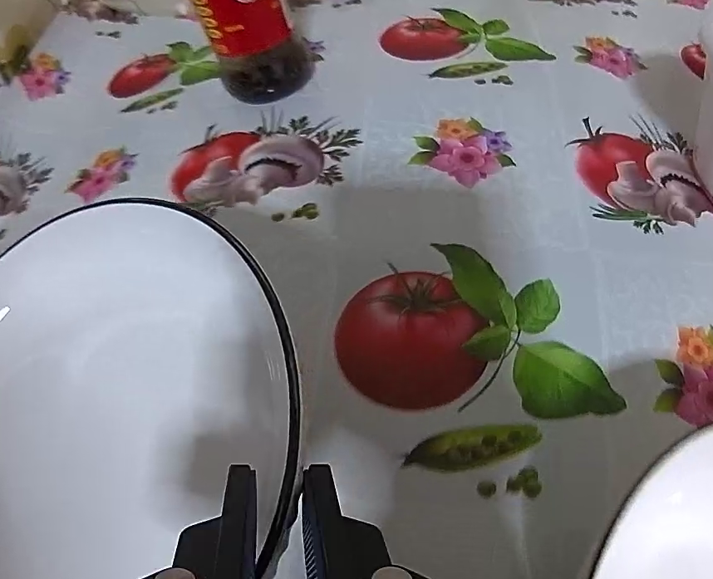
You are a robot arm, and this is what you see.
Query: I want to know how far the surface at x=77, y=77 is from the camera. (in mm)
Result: 405
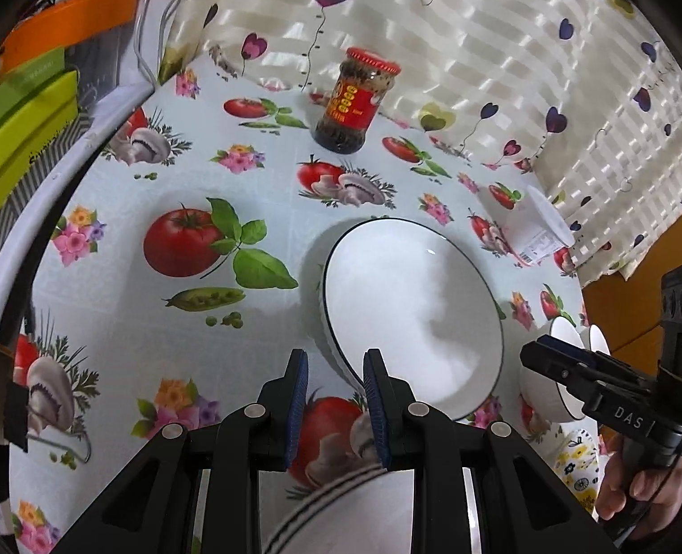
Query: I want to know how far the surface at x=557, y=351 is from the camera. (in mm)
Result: 135
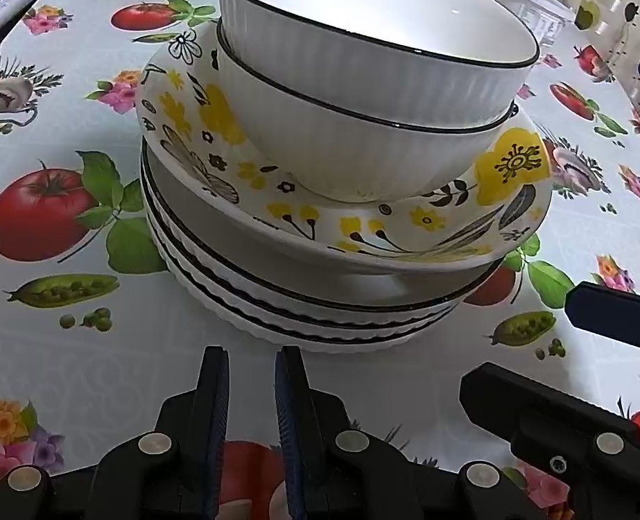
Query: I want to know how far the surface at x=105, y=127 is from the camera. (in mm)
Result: 241
